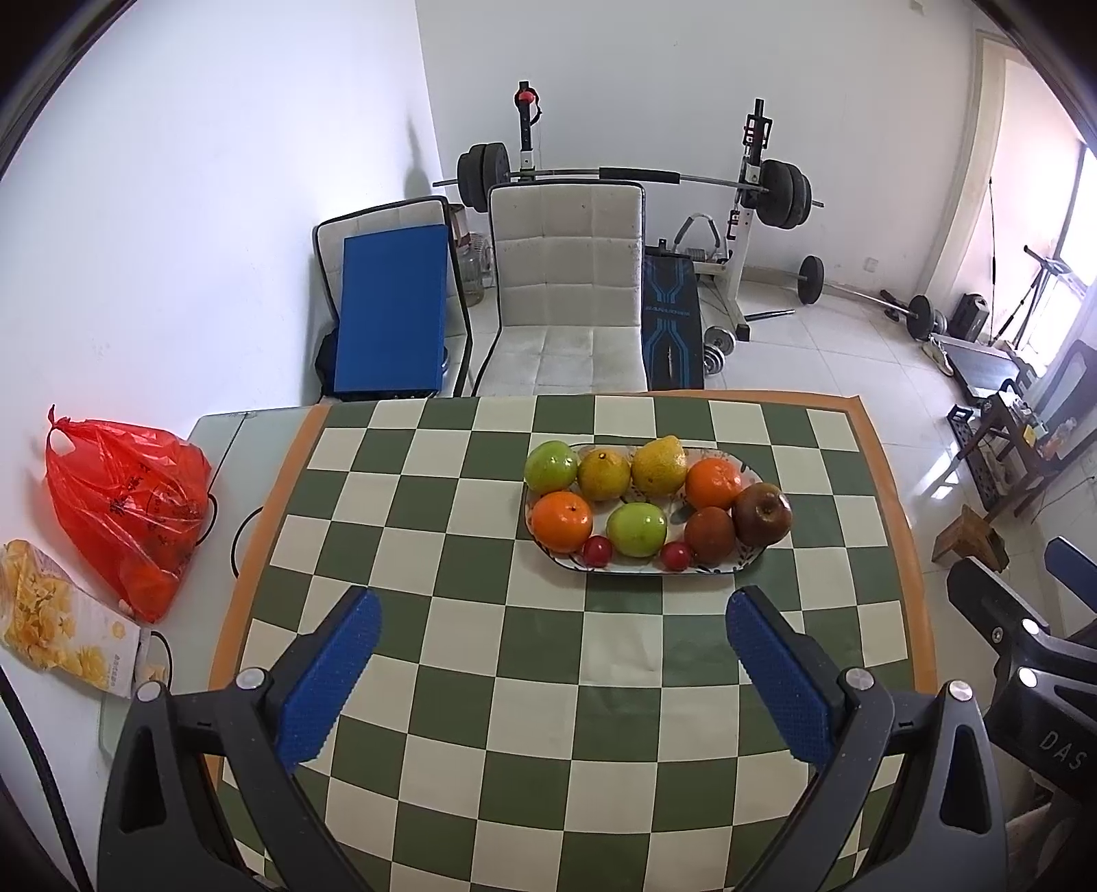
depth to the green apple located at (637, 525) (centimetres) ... 38.7
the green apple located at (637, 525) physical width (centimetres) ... 5.8
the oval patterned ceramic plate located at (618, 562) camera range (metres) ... 0.407
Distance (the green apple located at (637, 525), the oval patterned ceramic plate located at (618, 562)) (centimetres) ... 4.7
